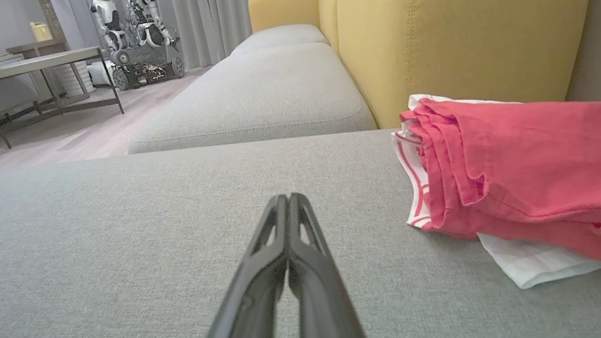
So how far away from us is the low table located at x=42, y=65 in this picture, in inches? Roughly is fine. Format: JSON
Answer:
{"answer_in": 73}
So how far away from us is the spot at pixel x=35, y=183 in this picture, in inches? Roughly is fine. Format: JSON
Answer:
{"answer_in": 18}
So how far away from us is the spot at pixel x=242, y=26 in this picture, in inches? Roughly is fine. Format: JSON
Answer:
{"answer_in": 142}
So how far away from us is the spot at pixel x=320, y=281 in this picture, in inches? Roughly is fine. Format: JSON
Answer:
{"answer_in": 3}
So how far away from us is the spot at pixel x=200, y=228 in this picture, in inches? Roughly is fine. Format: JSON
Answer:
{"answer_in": 11}
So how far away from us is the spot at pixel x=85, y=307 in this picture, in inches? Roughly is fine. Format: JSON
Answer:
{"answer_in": 9}
